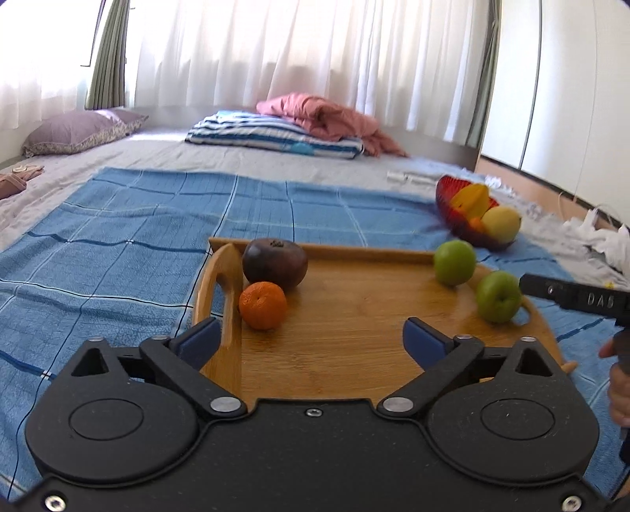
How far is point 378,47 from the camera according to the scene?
135.5cm

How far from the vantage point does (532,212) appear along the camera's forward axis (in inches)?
34.63

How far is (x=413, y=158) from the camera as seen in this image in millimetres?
1502

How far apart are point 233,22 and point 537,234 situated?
5.461 feet

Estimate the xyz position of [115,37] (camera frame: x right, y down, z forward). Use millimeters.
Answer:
(-1020, -1089, 947)

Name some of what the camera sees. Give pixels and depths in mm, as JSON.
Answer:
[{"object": "orange mandarin", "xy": [263, 305], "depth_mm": 225}, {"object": "wooden tray", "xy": [354, 334], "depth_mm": 250}, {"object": "dark purple fruit", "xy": [275, 263], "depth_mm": 264}]

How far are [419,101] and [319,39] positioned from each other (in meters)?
0.692

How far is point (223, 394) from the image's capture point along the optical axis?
2.49 inches

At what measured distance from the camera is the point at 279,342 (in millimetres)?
229

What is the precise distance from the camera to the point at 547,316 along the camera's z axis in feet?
1.058

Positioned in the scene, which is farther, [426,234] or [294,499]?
[426,234]

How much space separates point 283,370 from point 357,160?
3.333 ft

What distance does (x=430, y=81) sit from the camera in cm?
148.0

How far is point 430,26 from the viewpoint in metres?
1.298

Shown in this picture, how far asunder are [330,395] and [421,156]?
1789 mm

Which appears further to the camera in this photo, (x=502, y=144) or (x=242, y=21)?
(x=502, y=144)

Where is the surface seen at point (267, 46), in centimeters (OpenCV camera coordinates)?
(-25.0, -108.2, 129.5)
